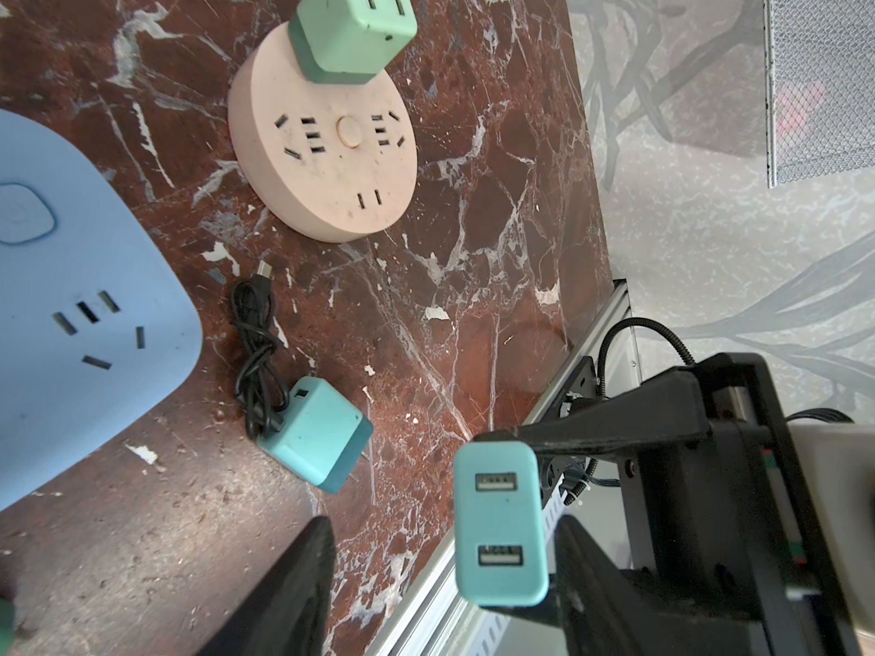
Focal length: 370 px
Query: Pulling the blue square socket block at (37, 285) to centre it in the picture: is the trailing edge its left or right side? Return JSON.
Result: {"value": "left"}
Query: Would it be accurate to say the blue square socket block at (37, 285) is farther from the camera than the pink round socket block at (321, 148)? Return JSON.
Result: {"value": "no"}
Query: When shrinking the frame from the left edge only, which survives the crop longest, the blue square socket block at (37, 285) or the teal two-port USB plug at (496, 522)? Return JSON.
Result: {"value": "the teal two-port USB plug"}
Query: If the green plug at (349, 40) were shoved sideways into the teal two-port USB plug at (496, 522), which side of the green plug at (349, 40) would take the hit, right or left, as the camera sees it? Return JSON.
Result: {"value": "right"}
